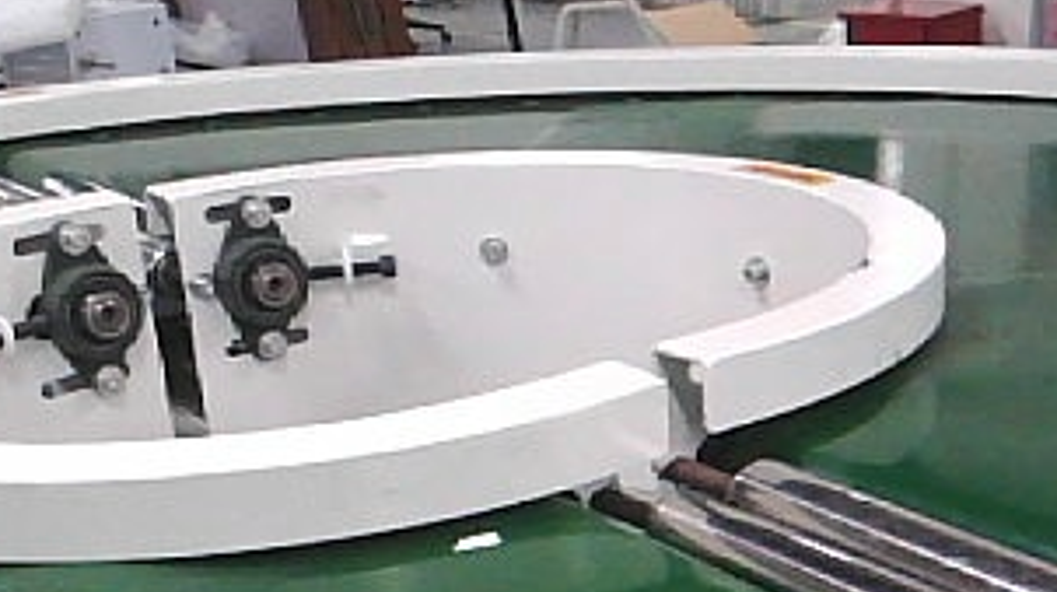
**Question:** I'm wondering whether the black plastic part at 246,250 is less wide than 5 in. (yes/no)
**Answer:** yes

